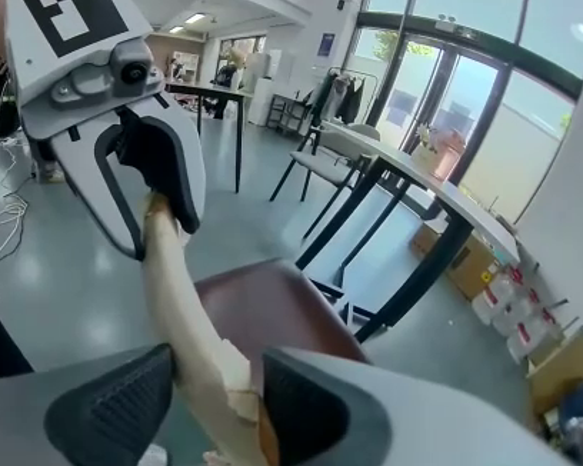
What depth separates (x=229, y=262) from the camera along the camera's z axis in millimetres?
1145

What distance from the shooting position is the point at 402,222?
2.836 m

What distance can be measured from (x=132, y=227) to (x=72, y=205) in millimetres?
1511

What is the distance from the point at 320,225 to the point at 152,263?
1.786 m

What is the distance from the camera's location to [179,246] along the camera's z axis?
0.131 metres

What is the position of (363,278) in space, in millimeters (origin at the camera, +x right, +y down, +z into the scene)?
(507, 303, 1529)

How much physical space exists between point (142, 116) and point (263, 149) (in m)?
3.190

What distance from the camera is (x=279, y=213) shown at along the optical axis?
5.772 feet

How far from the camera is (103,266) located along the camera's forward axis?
75.7cm

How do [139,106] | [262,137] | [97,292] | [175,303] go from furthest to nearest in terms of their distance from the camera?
[262,137]
[97,292]
[139,106]
[175,303]

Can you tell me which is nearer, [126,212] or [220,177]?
[126,212]

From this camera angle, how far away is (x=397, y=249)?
7.032ft

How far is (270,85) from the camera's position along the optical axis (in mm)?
4256

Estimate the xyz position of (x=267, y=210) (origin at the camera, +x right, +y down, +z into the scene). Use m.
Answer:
(-0.183, -0.178, 1.726)

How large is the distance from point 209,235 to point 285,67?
460.5 cm

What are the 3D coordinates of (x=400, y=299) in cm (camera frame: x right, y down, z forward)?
(40.0, 22.7, 76.7)

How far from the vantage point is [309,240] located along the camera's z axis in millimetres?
1614

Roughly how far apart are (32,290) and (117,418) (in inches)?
43.91

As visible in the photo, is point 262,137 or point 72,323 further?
point 262,137

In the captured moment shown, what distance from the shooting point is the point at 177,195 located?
0.149 m

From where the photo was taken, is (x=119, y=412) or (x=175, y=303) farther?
(x=175, y=303)

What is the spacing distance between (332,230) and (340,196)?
1643 mm

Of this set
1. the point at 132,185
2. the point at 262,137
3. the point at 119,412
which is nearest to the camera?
the point at 119,412
